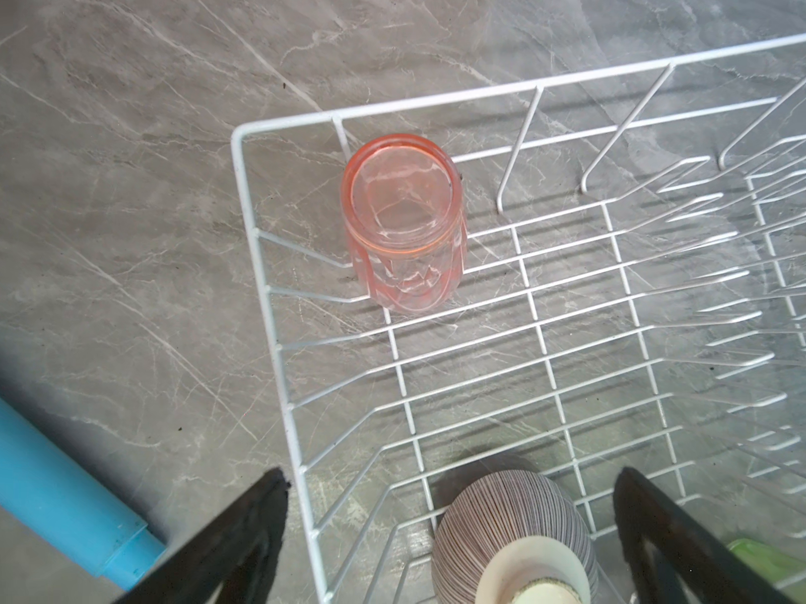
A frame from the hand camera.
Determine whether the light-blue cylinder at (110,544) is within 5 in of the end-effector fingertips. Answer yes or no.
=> no
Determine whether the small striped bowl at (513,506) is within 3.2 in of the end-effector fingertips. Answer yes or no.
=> no
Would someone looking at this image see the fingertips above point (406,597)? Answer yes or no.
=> yes
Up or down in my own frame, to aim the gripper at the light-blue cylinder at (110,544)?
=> down
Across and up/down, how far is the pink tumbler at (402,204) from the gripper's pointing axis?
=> 0.9 in left, 2.0 in up
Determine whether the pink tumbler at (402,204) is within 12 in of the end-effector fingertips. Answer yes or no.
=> yes
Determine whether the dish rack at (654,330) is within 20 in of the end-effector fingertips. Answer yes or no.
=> yes
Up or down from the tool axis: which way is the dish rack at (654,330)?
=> down
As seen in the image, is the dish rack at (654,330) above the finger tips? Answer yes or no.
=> yes
